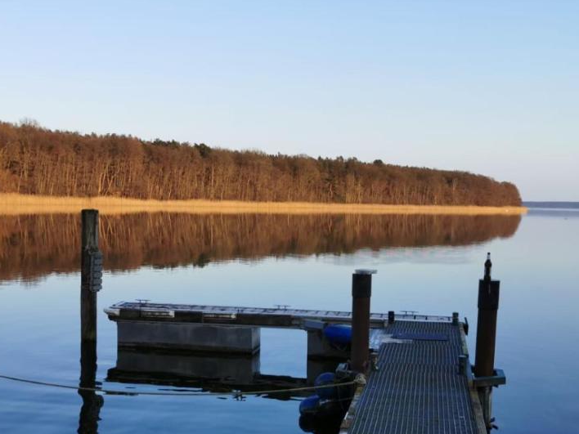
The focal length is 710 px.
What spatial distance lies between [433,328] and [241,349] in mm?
5456

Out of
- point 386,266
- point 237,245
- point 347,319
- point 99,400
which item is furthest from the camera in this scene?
point 237,245

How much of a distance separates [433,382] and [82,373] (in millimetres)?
8824

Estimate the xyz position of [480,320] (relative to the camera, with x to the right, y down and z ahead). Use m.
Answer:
(3.89, 2.13, 14.50)

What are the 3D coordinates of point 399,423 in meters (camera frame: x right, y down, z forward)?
(1.83, 3.44, 11.73)

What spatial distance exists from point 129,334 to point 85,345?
2.58 m

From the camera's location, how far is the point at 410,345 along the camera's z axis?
17.9 metres

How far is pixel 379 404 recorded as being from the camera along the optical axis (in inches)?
503

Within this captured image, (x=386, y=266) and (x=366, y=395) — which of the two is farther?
(x=386, y=266)

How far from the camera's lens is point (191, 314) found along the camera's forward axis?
67.8ft

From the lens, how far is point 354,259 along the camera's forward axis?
158 ft

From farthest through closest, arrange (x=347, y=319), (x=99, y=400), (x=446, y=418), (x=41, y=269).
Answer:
(x=41, y=269) > (x=347, y=319) > (x=99, y=400) > (x=446, y=418)

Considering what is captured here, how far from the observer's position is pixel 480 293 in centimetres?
1473

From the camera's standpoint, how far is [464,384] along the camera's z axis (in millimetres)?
14097

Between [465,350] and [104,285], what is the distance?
19.5 m

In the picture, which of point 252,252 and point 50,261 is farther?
point 252,252

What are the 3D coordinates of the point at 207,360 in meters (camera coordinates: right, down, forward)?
(-2.33, 4.07, 20.11)

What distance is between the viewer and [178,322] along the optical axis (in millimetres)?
20615

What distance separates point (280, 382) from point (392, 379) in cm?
484

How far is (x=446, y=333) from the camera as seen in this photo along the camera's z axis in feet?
63.5

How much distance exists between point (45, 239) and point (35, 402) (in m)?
37.6

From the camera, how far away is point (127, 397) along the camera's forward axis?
54.0 ft

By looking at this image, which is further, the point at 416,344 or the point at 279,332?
the point at 279,332
